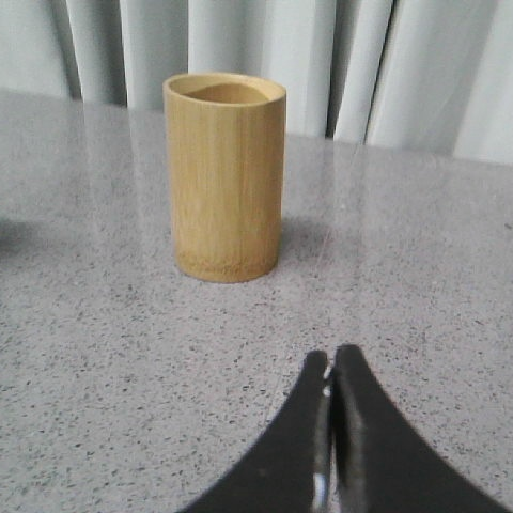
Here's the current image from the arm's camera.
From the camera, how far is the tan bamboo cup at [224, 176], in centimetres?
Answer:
About 33.6 centimetres
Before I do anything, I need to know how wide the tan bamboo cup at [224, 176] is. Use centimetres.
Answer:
About 7.7 centimetres
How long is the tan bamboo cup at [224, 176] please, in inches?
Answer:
About 5.9 inches
